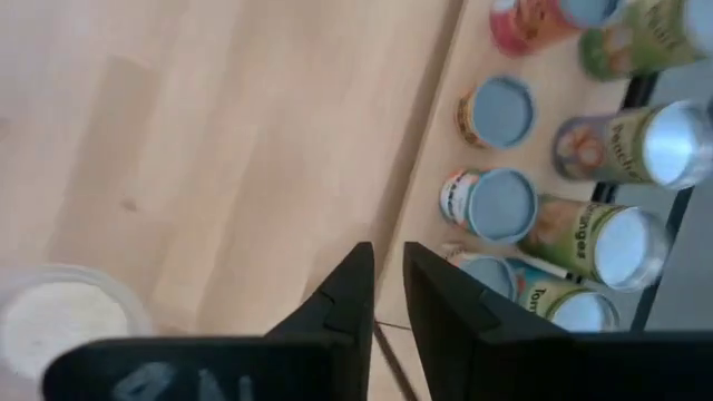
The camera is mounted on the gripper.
### Now determine: the point at x=506, y=154 or the can tops at x=502, y=206, which is farther from the camera? Return JSON.
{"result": "point at x=506, y=154"}

### What is the distance between the camera and the point at x=367, y=129? Measure in centimetres. A rough figure will do. Return JSON.
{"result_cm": 38}

### Tell me how far it is between the can tops at x=502, y=206 and the point at x=506, y=154. Measure in centimetres. A rough figure will do. Return JSON.
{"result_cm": 8}

### From where this photo was taken, how far away is the point at x=193, y=18? Measure in centimetres. A rough figure will do. Return JSON.
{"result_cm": 33}

